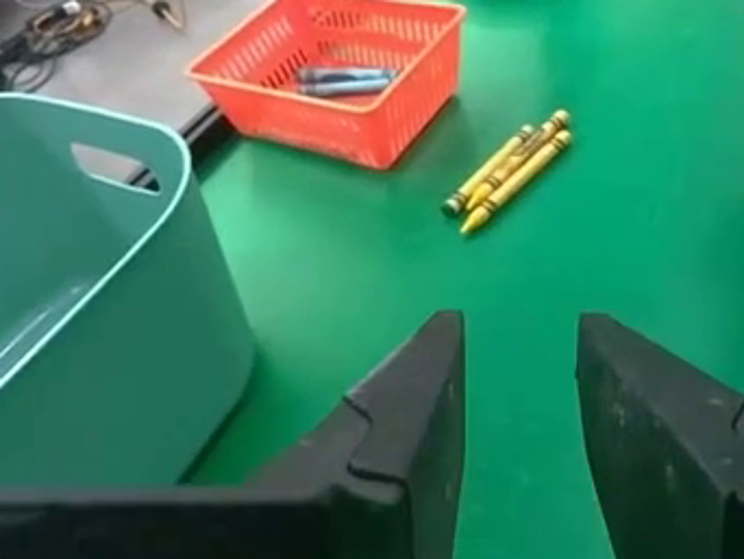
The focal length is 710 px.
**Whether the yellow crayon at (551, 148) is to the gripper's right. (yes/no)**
yes

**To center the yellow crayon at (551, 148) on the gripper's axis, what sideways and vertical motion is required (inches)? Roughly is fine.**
2 in to the right and 2 in down

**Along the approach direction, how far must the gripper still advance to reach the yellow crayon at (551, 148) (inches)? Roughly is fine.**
12 in

